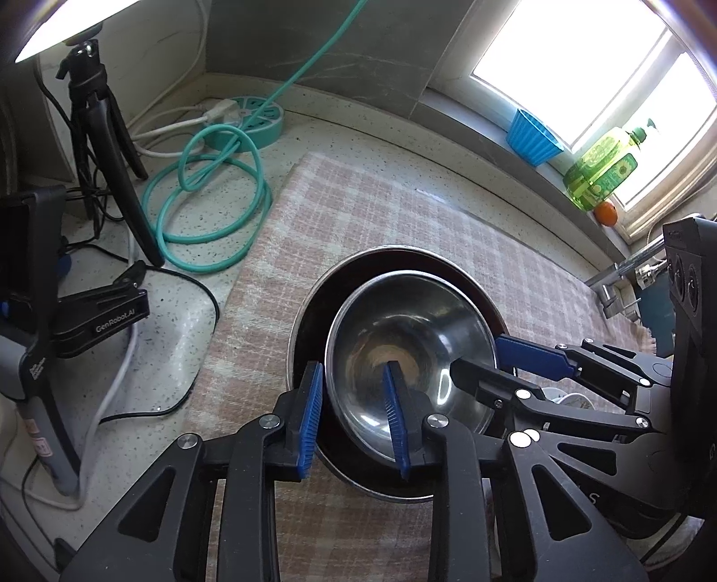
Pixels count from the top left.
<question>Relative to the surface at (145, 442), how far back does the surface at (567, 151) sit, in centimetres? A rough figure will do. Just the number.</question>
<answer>26</answer>
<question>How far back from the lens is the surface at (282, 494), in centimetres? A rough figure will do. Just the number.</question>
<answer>15</answer>
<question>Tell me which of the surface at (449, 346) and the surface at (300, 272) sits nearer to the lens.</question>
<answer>surface at (449, 346)</answer>
